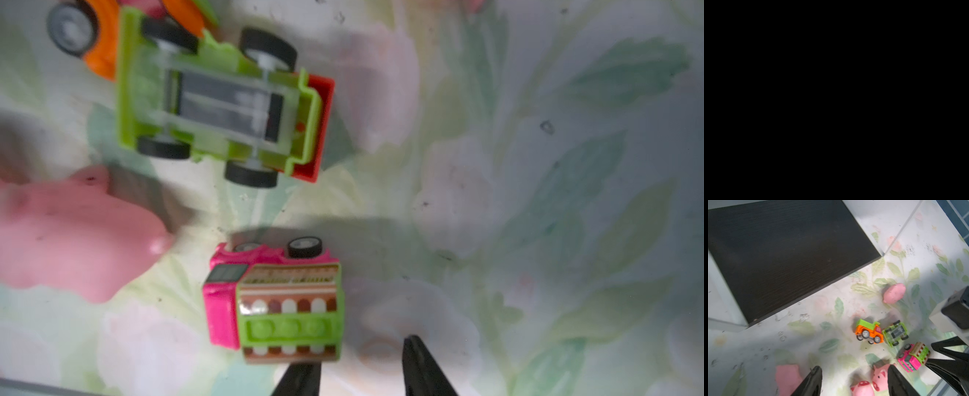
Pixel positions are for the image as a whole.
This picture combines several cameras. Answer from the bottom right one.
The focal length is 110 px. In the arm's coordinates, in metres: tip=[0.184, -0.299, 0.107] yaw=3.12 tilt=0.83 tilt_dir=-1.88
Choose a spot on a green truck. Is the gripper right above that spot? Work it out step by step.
Green truck: at (896, 334)
Where the gripper would land: (837, 356)
Offset right in the image ≈ 0.092 m
Offset up in the image ≈ 0.032 m
Image right, in the arm's axes = (cos(yaw), sin(yaw)) = (cos(3.12), sin(3.12)) = (-1.000, 0.022)
Image up, in the arm's axes = (-sin(yaw), cos(yaw)) = (-0.022, -1.000)
Move = offset right · image right + offset up · image up = 0.092 · (-1.000, 0.022) + 0.032 · (-0.022, -1.000) = (-0.093, -0.030) m
New position = tip + move = (0.184, -0.299) + (-0.093, -0.030) = (0.091, -0.329) m
Length of the move = √((-0.093)² + (-0.030)²) = 0.098 m
Lined up (within 0.02 m)? 0.098 ≥ 0.02, so no
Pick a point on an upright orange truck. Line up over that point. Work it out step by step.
Upright orange truck: at (869, 332)
Where the gripper would land: (837, 356)
Offset right in the image ≈ 0.045 m
Offset up in the image ≈ 0.034 m
Image right, in the arm's axes = (cos(yaw), sin(yaw)) = (cos(3.12), sin(3.12)) = (-1.000, 0.022)
Image up, in the arm's axes = (-sin(yaw), cos(yaw)) = (-0.022, -1.000)
Move = offset right · image right + offset up · image up = 0.045 · (-1.000, 0.022) + 0.034 · (-0.022, -1.000) = (-0.046, -0.033) m
New position = tip + move = (0.184, -0.299) + (-0.046, -0.033) = (0.138, -0.332) m
Length of the move = √((-0.046)² + (-0.033)²) = 0.057 m
Lined up before the move (within 0.02 m)? 0.057 ≥ 0.02, so no
